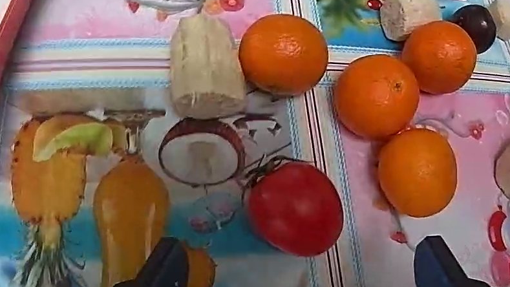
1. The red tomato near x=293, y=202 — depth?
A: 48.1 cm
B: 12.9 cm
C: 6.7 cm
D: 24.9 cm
B
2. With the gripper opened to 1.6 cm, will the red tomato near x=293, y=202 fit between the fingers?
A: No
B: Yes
A
